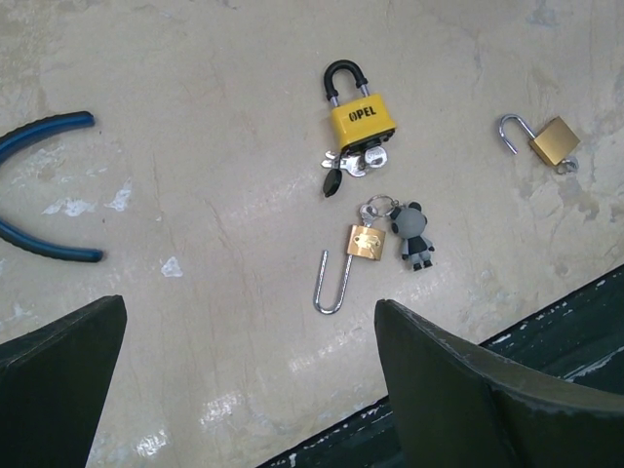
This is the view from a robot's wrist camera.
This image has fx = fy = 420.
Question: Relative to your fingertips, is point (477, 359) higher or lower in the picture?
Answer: lower

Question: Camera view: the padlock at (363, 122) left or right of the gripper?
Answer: right

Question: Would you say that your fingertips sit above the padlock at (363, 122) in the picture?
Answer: no

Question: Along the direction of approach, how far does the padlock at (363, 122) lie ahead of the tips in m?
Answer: 0.216 metres

